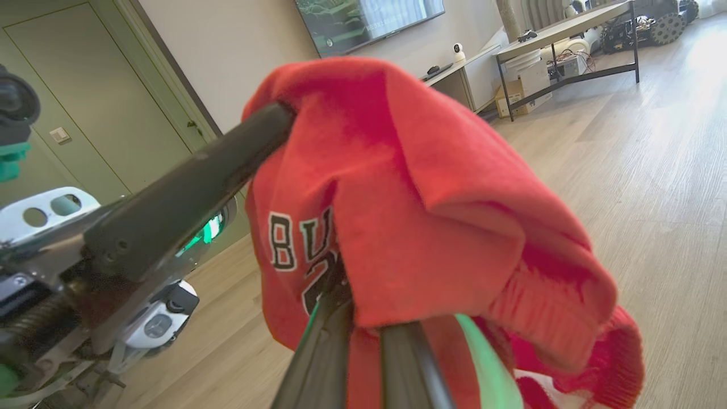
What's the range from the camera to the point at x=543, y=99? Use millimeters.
2009 mm.
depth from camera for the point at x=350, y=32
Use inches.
71.9 in.
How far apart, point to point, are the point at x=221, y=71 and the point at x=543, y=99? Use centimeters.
213.8 cm.
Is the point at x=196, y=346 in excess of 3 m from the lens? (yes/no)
No.
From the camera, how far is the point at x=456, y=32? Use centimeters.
232.8 cm.
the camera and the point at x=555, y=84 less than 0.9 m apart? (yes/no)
No.
